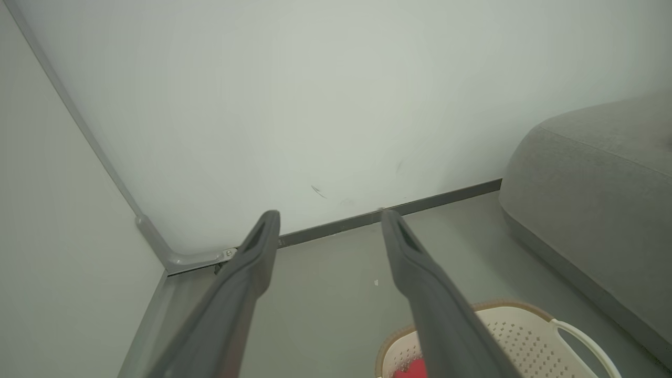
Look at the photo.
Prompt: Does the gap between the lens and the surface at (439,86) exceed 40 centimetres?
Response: yes

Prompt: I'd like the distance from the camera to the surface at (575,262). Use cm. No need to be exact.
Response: 47 centimetres

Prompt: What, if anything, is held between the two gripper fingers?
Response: Nothing

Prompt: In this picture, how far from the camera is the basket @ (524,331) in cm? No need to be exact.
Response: 40 centimetres

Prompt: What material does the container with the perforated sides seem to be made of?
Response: Plastic

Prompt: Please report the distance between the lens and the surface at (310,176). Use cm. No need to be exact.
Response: 72 centimetres

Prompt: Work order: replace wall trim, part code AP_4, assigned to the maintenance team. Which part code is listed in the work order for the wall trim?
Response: AP_4

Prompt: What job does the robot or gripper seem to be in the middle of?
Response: Possibly tidying items into a basket

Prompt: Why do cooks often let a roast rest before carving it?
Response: Resting helps the meat hold on to its juices when it is cut.

